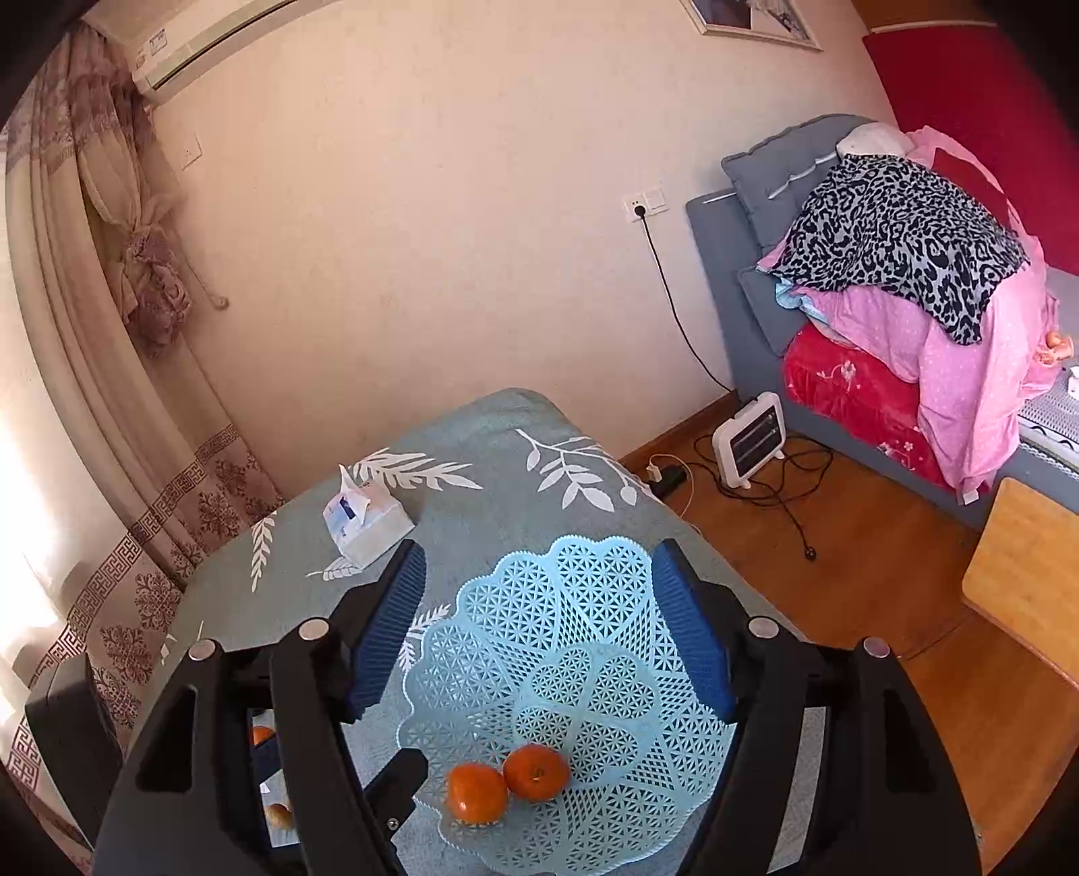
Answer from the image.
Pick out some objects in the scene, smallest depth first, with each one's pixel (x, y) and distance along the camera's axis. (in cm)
1. light blue plastic basket: [570, 649], 27.7 cm
2. white tissue pack: [364, 521], 45.5 cm
3. gray bed: [469, 480], 53.0 cm
4. gray bed: [733, 227], 122.4 cm
5. white electric heater: [756, 435], 124.1 cm
6. black power strip: [672, 476], 145.7 cm

